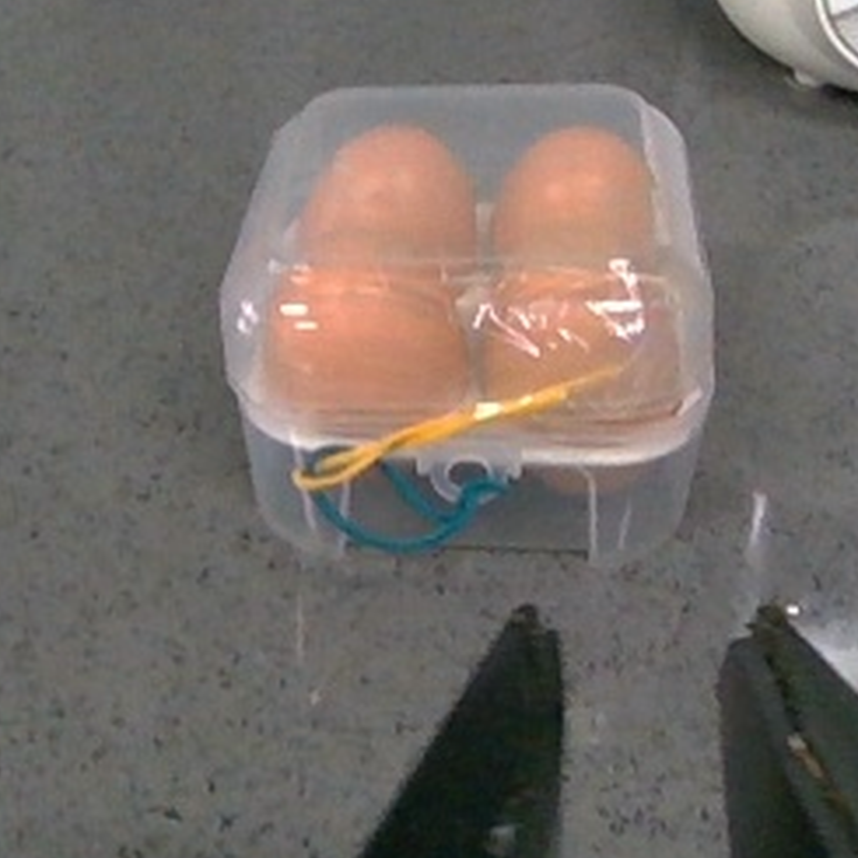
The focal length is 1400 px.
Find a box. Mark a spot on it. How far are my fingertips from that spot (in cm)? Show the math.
Where the fingertips would meet: at (625, 659), depth ≈ 10.2 cm
Box: at (471, 271), depth ≈ 28.9 cm
Ahead = object depth - fingertip depth = 28.9 - 10.2 = 18.7 cm
Right of the fingertips ≈ -1.5 cm
Down from the fingertips ≈ -4.1 cm
Total distance = √(ahead² + right² + down²) = √(18.7² + (-1.5)² + (-4.1)²) = 19.2 cm
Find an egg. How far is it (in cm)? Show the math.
Pixel: (579, 187)
Opposite edges: (499, 196), (653, 196)
Apparent size = 653 - 499 = 154 px
Physical size ≈ 3.4 cm
Depth = focal length × physical size / apparent size = 1400 × 3.4 / 154 = 30.9 cm
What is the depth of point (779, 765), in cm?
8.1
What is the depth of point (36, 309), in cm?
36.7
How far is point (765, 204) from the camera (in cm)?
42.9
